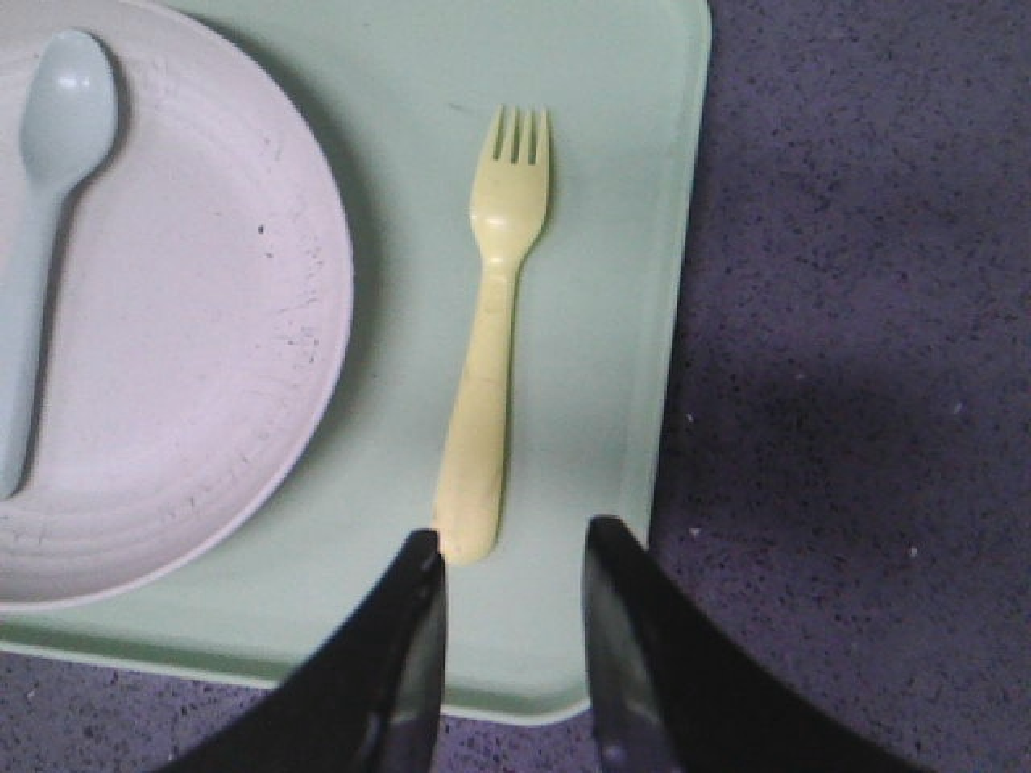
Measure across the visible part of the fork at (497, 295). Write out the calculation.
Actual span: about 15.7 cm
Opposite edges: (466, 562), (520, 109)
Span in the image = sqrt((520 - 466)^2 + (562 - 109)^2) = 456 px
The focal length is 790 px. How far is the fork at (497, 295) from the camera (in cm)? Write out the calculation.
Depth = focal length * actual span / span in the image = 790 * 15.7 / 456 = 27.2 cm
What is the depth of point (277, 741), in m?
0.07
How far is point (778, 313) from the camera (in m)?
0.28
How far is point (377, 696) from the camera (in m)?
0.07
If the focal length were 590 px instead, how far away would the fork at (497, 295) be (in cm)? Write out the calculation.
Depth = focal length * actual span / span in the image = 590 * 15.7 / 456 = 20.3 cm
